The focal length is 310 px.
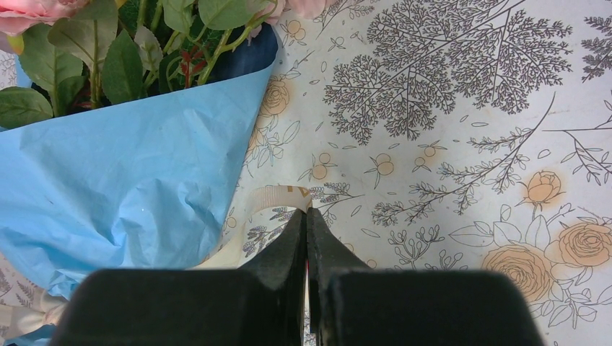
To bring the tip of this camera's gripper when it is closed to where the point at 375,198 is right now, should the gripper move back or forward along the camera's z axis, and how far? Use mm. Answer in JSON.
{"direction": "forward", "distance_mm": 68}

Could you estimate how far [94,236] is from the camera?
21.3 centimetres

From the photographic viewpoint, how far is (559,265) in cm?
18.4

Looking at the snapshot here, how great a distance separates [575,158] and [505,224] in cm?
5.3

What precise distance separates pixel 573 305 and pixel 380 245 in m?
0.116

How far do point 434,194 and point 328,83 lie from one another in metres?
0.104

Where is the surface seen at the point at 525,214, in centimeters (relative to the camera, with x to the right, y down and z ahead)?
(13.1, 2.3, 18.7)

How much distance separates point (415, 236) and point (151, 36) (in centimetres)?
23.3

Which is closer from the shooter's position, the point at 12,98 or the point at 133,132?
the point at 133,132

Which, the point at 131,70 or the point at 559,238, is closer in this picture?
the point at 559,238

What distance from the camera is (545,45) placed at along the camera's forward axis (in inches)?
6.90

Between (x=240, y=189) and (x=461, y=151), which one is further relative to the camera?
(x=240, y=189)

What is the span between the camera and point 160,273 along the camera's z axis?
0.034 m

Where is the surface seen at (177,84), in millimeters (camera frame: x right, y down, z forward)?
(-97, -68, 228)

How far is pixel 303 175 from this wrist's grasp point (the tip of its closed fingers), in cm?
8.7

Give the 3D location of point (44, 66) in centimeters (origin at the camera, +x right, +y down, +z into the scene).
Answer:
(-18.9, -7.9, 22.1)

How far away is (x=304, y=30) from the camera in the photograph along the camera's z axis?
22.2cm

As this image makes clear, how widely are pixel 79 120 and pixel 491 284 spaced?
0.213 metres

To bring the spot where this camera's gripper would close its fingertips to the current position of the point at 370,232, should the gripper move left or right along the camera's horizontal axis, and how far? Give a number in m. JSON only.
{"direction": "right", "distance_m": 0.044}

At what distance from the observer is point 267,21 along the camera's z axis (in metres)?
0.224

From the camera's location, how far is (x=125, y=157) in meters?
0.202

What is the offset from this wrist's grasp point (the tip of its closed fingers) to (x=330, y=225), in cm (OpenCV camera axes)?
(1.6, 1.8, 8.2)

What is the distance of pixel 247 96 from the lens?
0.207 metres

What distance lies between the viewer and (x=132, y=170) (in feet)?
0.689

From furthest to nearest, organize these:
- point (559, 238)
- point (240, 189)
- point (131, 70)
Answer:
point (240, 189) > point (131, 70) > point (559, 238)

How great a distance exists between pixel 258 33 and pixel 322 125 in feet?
0.261

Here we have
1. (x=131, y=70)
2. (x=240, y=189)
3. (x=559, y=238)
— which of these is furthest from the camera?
(x=240, y=189)
